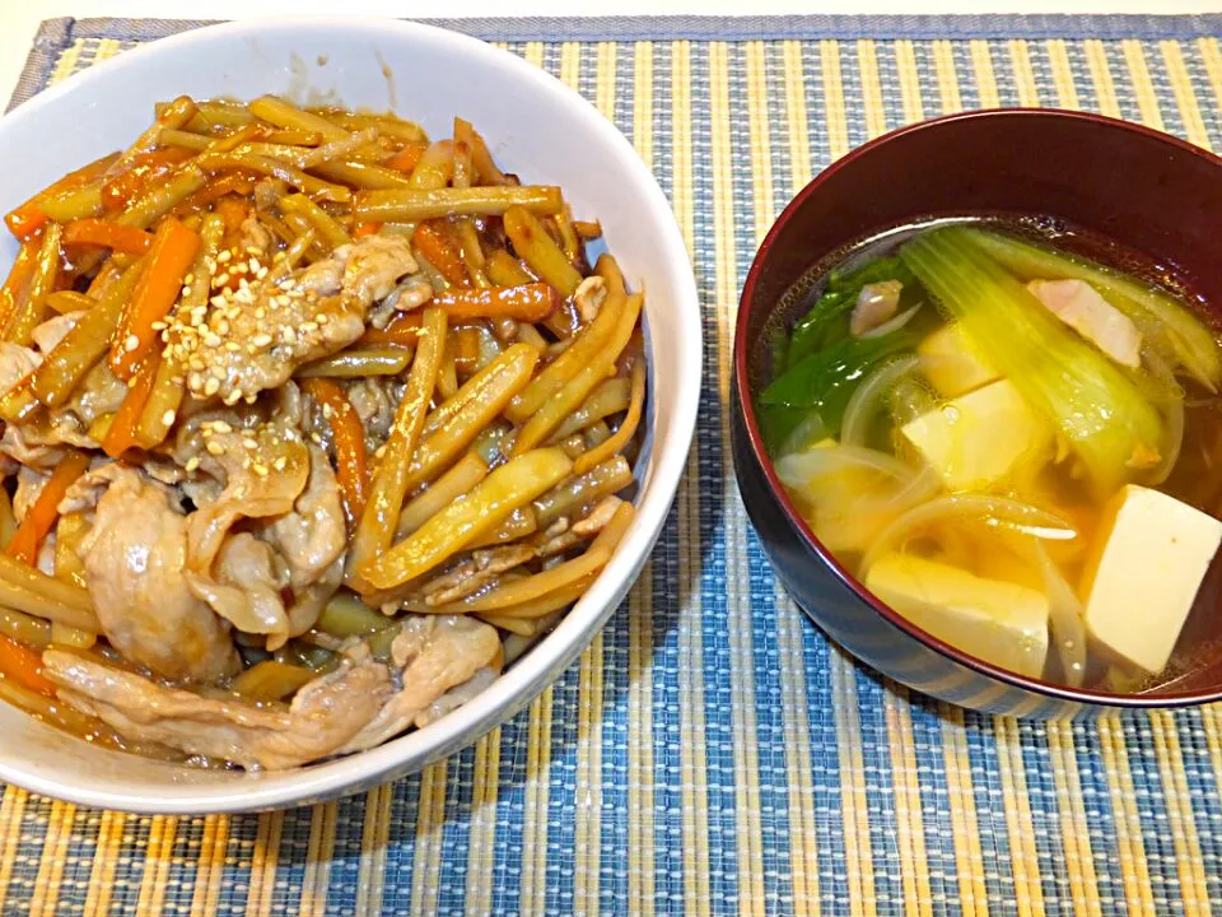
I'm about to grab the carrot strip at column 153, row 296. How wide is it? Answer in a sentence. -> The real-world width of the carrot strip at column 153, row 296 is close to 0.3 inches.
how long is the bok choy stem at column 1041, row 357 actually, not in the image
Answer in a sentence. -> In the real world, the longest dimension of the bok choy stem at column 1041, row 357 is about 3.1 inches.
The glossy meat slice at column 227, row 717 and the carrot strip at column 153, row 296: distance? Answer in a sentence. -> The estimated distance from the carrot strip at column 153, row 296 to the glossy meat slice at column 227, row 717 is 3.5 inches.
